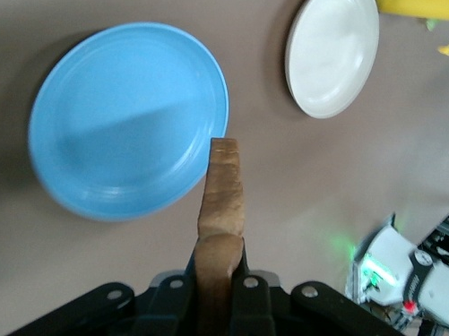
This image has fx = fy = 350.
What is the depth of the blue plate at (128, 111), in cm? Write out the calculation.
Real size ≈ 20.3 cm
Opposite edges: (80, 214), (174, 26)
Size in pixels = √((174 − 80)² + (214 − 26)²) = 210 px
Distance = focal length × real size / size in pixels = 350 × 20.3 / 210 = 33.8 cm
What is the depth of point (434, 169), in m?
1.101
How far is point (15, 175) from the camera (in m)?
0.305
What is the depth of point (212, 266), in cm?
12.3
